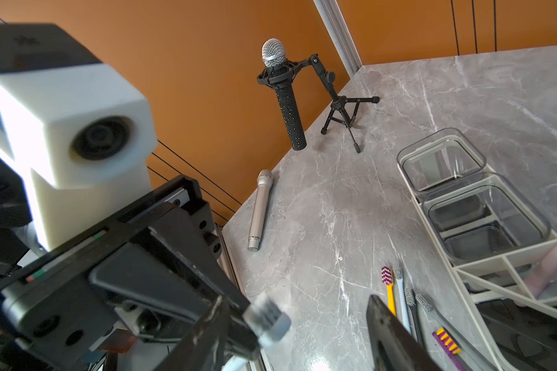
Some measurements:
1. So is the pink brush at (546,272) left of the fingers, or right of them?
right
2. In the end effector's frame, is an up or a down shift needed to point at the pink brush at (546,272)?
down
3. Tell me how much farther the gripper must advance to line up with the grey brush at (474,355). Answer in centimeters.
6.5 cm
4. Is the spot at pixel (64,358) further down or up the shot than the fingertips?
down
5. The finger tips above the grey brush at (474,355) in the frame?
yes
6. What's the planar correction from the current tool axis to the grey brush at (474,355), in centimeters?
right by 18.5 cm and down by 16.2 cm
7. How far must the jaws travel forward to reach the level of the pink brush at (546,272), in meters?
0.054 m
